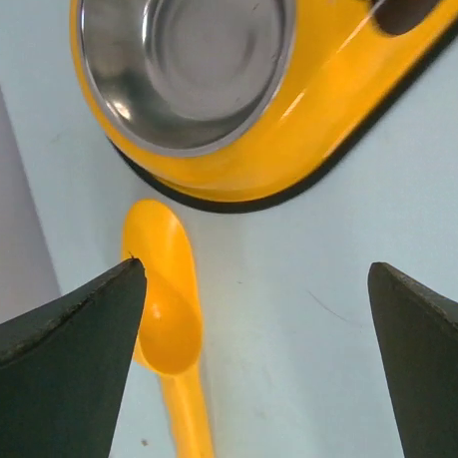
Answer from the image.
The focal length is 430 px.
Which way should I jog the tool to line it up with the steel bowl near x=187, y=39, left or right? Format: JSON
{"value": "left"}

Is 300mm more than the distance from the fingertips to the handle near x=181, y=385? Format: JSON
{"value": true}

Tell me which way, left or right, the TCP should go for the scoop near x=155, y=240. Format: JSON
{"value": "left"}

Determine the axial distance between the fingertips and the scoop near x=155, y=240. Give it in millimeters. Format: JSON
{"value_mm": 80}

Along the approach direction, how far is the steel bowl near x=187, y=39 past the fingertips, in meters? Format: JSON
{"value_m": 0.184}

